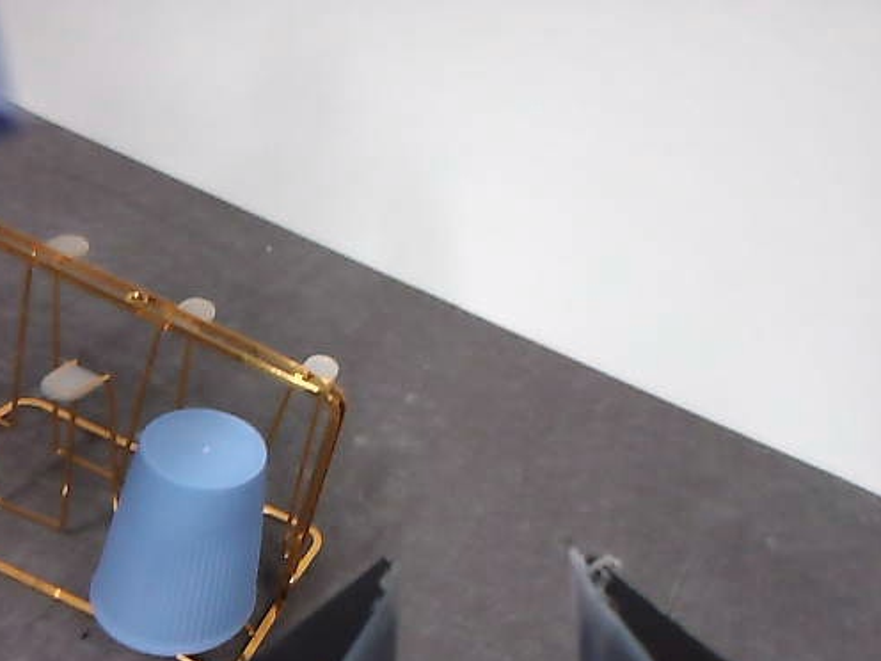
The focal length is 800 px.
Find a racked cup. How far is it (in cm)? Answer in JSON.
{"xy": [185, 535], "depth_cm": 36.3}
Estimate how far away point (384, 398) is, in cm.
68.9
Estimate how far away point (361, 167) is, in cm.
80.1
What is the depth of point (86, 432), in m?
0.541
